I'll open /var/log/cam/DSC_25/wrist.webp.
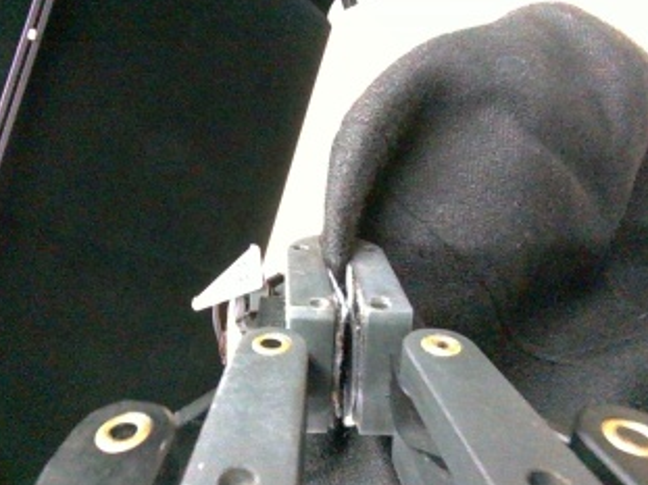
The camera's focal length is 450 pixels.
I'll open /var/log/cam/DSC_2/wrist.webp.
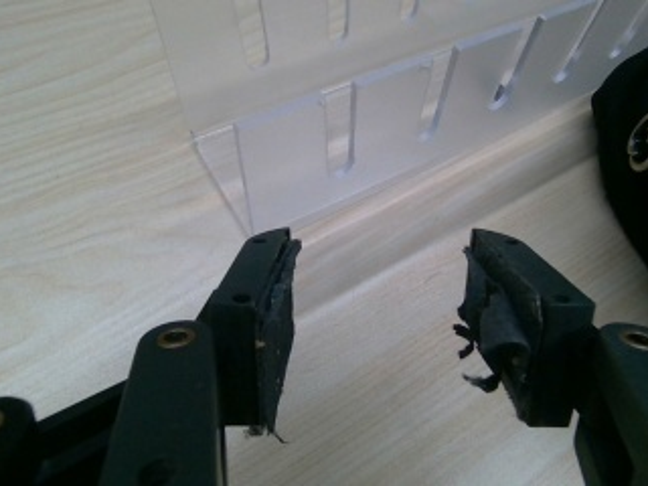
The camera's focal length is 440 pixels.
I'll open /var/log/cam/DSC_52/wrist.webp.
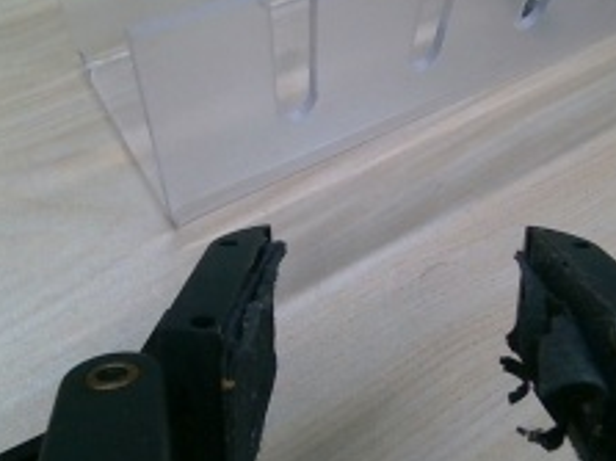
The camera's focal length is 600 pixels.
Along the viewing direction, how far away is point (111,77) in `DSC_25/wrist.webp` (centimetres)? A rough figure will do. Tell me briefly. 119 cm, roughly.
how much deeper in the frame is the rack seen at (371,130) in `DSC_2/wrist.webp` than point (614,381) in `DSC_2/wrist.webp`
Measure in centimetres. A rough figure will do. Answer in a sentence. The rack seen at (371,130) in `DSC_2/wrist.webp` is 9 cm farther back.
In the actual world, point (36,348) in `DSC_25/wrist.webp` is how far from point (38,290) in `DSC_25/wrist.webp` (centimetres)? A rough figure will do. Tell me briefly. Roughly 16 cm.
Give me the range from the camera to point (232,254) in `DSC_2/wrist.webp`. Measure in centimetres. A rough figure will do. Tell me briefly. Roughly 17 cm.
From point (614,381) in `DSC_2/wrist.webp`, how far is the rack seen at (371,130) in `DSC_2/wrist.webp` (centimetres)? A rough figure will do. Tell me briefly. 11 cm or so.
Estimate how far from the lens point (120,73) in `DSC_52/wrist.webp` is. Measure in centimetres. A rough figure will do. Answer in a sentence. It's 19 cm away.
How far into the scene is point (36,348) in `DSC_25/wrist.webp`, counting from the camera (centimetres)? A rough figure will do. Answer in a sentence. It's 118 cm away.
